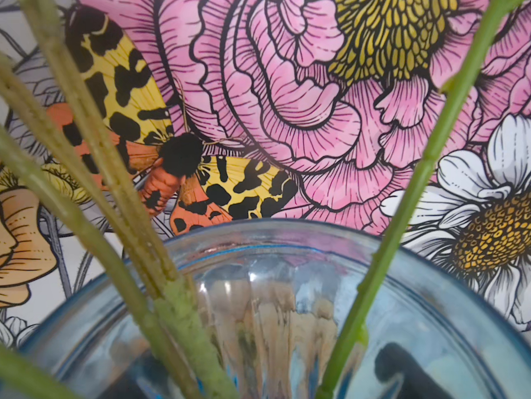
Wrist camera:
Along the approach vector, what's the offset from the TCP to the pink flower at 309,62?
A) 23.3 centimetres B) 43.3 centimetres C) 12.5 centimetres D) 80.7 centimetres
C) 12.5 centimetres
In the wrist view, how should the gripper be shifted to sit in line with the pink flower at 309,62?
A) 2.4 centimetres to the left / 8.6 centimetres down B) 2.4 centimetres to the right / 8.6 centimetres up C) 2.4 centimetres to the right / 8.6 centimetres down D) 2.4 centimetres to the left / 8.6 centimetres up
B) 2.4 centimetres to the right / 8.6 centimetres up
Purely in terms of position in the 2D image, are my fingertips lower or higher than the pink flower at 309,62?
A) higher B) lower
B) lower
